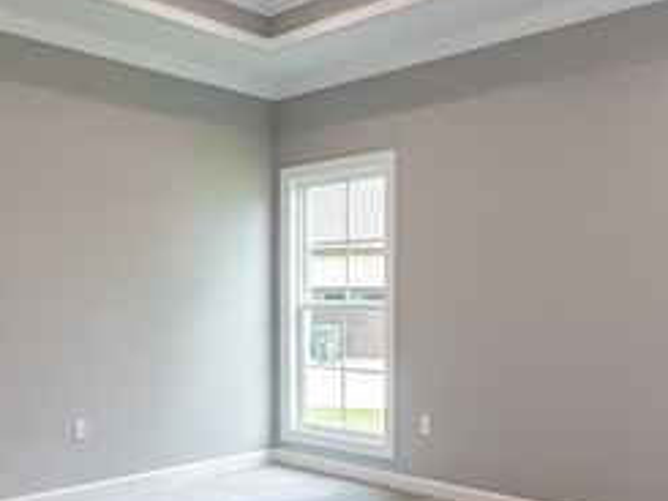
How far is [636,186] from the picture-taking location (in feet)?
13.1

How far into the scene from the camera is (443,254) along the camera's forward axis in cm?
480

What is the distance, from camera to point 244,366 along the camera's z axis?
5.59m

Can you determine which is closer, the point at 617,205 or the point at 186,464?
the point at 617,205

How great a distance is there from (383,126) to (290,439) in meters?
2.40

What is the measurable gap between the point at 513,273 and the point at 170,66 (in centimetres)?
264

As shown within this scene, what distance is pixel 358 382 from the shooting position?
5357mm

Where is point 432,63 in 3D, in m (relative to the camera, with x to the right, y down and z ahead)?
(0.61, -1.14, 4.94)

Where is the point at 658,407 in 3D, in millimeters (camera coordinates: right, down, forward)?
(1651, 810, 3820)

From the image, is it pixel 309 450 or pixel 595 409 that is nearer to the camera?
pixel 595 409

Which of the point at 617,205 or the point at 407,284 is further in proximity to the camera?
the point at 407,284

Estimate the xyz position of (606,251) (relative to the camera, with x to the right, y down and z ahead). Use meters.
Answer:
(1.45, 0.03, 4.08)

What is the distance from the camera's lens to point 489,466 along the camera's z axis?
446 centimetres

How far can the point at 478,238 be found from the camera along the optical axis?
4631 mm

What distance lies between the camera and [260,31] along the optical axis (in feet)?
16.5

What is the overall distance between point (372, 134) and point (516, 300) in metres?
1.56

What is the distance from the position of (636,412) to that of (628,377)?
0.61 ft

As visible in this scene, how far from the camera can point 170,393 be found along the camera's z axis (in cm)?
511

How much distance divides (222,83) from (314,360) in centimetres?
212

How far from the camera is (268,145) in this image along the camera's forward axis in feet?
19.3

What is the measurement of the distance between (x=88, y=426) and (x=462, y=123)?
298cm
